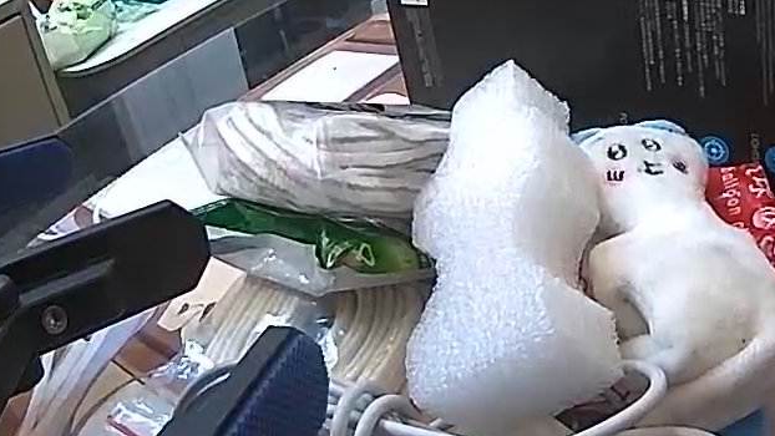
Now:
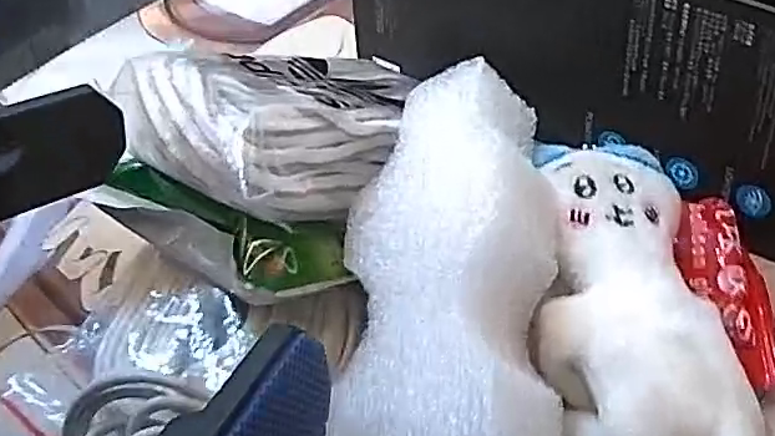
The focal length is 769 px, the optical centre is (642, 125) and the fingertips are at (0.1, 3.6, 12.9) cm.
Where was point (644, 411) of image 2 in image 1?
[688, 313]
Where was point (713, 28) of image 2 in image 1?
[710, 7]
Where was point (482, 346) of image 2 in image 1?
[535, 267]
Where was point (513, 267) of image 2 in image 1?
[558, 210]
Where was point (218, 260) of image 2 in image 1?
[303, 270]
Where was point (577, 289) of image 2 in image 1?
[620, 232]
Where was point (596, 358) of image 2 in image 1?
[640, 278]
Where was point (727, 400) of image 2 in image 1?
[762, 289]
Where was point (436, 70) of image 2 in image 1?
[475, 82]
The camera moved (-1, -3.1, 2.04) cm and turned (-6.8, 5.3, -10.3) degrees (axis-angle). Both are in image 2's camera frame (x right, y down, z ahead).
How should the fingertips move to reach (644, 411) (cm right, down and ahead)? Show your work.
Match in image 1: (688, 313)
Lens distortion: small
Without the rotation = (688, 313) rotated by (6.8, -5.3, 10.3) degrees = (591, 218)
Shift in y = 218 - 411 = -193 px
Pixels from centre = 218 - 125 = 93 px
Depth = (focal length · move down - pixels from centre · move ahead) / shift = (769 · (-3.1) - 93 · 2.04) / (-193) = (-2383.9 - 189.72) / (-193) = -2573.62 / (-193) = 13.3 cm
Right of the camera ≈ 0.0 cm
Down from the camera ≈ 5.2 cm
From the fingertips = (right, down, depth) - fingertips = (0.0, 5.2, 13.3) - (0.1, 3.6, 12.9) = (-0.1, 1.6, 0.4) cm
Between the fingers? maybe
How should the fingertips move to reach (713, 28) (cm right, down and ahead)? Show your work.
Match in image 1: (710, 7)
Lens distortion: small
Without the rotation = (710, 7) rotated by (6.8, -5.3, 10.3) degrees = (668, -79)
Shift in y = -79 - 28 = -107 px
Pixels from centre = -79 - 125 = -204 px
Depth = (focal length · move down - pixels from centre · move ahead) / shift = (769 · (-3.1) - (-204) · 2.04) / (-107) = (-2383.9 - (-416.16)) / (-107) = -1967.74 / (-107) = 18.4 cm
Right of the camera = (x - centre x) · depth / focal length = (713 - 642) · 18.4 / 769 = 1.7 cm
Down from the camera = (y - centre y) · depth / focal length = (28 - 125) · 18.4 / 769 = -2.3 cm
From the fingertips = (right, down, depth) - fingertips = (1.7, -2.3, 18.4) - (0.1, 3.6, 12.9) = (1.6, -5.9, 5.5) cm
Between the fingers? no
